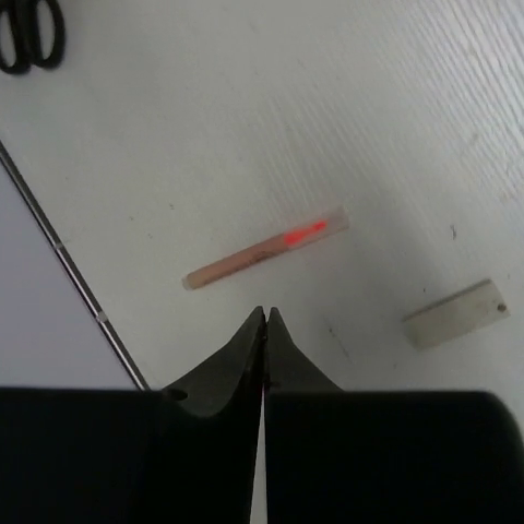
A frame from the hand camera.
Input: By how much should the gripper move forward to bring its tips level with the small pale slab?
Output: Approximately 4.7 centimeters.
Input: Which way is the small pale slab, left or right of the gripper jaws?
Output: Right.
